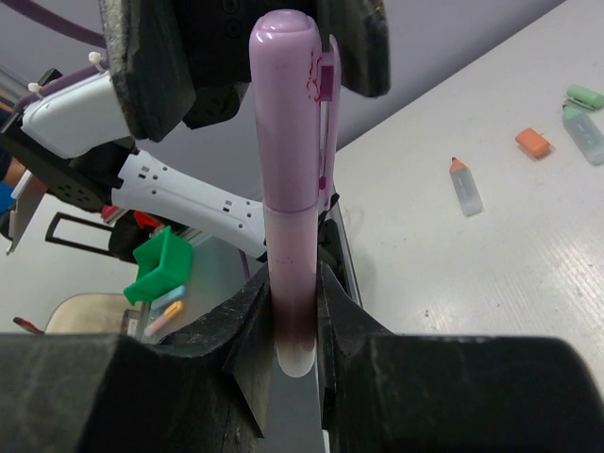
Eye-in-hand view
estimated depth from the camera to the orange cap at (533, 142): 47.2 centimeters
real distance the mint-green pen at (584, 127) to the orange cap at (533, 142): 5.5 centimeters
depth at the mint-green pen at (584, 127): 44.7 centimeters
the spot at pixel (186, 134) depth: 70.7 centimeters
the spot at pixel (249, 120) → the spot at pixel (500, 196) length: 45.4 centimeters
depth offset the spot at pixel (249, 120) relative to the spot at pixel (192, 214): 24.6 centimeters
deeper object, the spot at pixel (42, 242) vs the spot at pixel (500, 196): The spot at pixel (42, 242)
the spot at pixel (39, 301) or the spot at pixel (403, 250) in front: The spot at pixel (403, 250)
